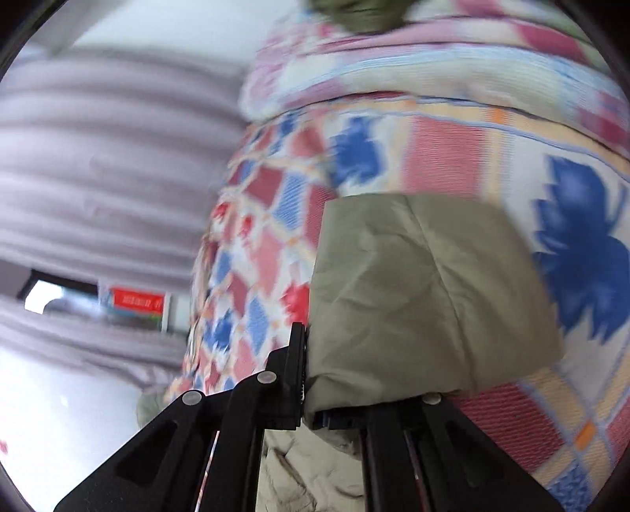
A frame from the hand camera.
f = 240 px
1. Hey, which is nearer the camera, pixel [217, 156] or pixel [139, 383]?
pixel [217, 156]
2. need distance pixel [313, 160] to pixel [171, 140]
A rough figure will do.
~72 cm
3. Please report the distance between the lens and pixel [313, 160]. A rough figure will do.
~38 cm
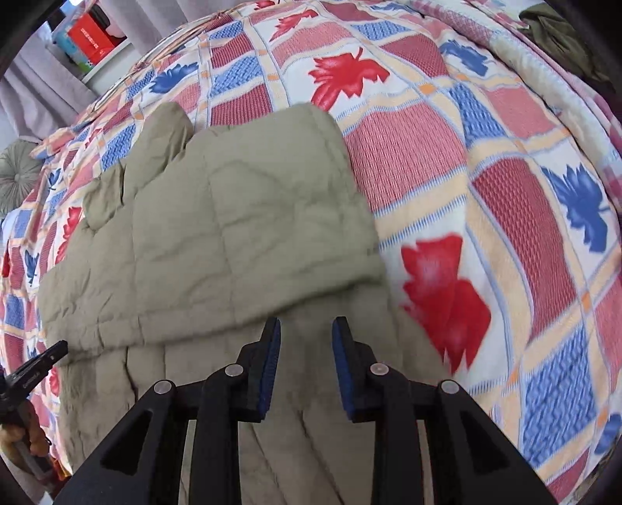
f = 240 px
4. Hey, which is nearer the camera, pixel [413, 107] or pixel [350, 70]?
pixel [413, 107]
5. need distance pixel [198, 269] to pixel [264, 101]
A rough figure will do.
~26 cm
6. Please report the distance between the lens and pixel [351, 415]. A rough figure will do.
~6 cm
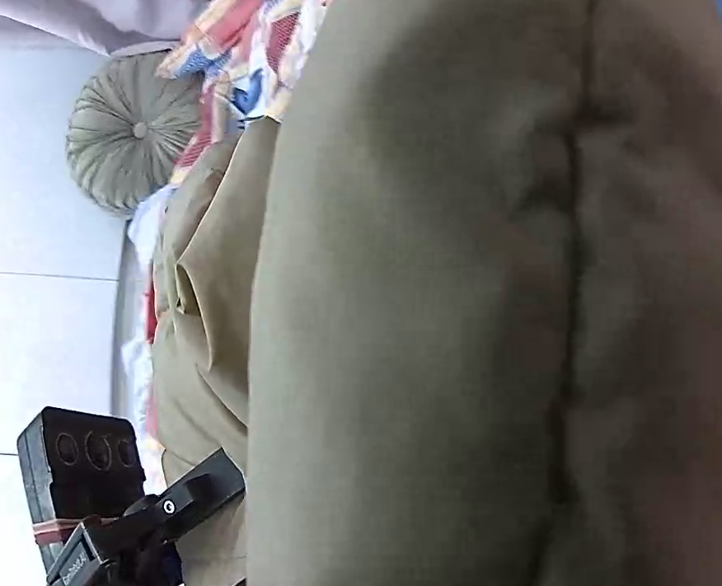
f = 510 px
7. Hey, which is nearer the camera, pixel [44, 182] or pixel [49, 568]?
pixel [49, 568]
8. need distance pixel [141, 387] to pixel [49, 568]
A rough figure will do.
~67 cm
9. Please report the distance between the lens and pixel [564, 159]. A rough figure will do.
~5 cm
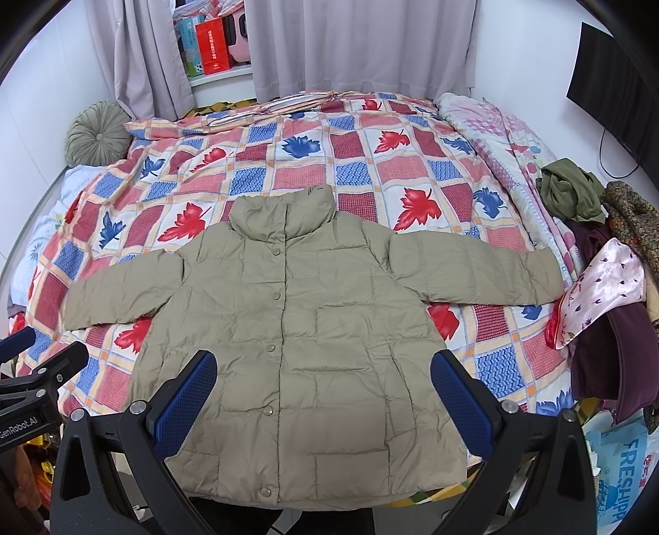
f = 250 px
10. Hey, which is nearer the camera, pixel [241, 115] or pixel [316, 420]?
pixel [316, 420]
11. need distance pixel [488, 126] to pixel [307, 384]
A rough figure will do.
~108 cm
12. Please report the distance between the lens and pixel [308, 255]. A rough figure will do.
~50 cm
